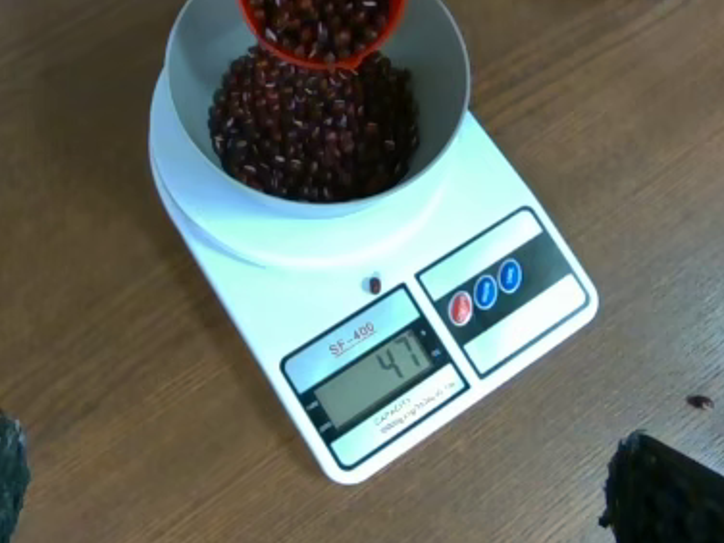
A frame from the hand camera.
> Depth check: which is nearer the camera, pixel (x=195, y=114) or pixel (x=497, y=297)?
Pixel (x=195, y=114).
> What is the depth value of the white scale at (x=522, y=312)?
11.7 in.
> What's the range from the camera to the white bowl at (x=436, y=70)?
10.5 in.
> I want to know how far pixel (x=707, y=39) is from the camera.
14.7 in.
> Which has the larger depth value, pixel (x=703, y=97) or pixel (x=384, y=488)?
Pixel (x=703, y=97).
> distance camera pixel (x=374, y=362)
11.0 in.
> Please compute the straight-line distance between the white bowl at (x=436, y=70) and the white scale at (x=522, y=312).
4.6 in.
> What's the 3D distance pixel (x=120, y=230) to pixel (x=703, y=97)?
12.9 in.
